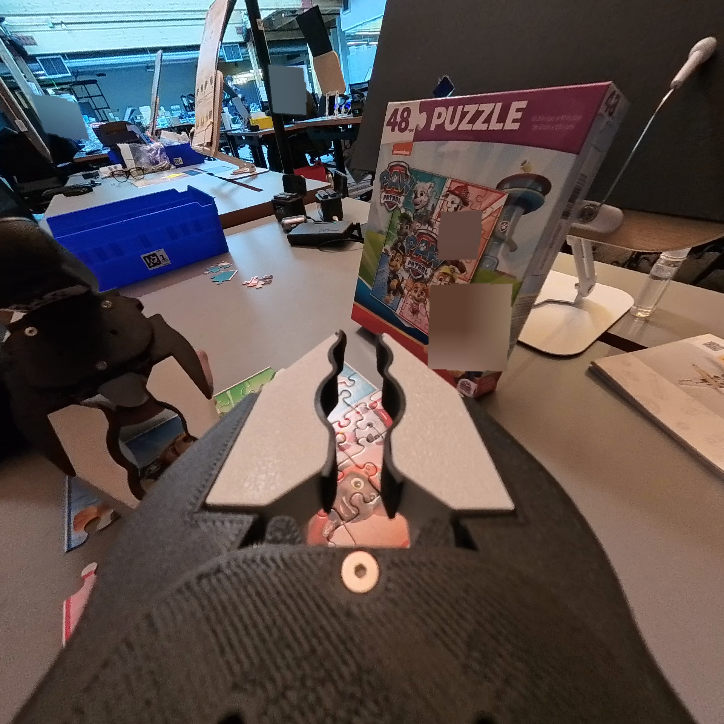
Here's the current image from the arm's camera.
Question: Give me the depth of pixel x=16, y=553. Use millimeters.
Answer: roughly 219 millimeters

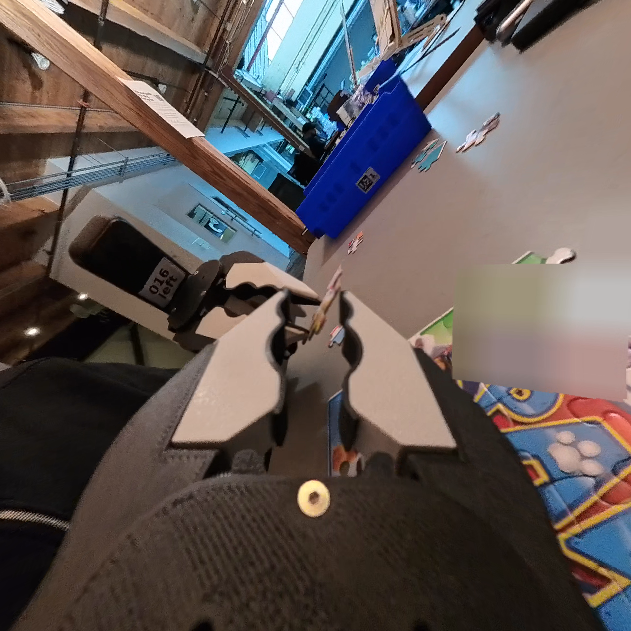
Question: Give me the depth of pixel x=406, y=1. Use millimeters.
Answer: roughly 3815 millimeters

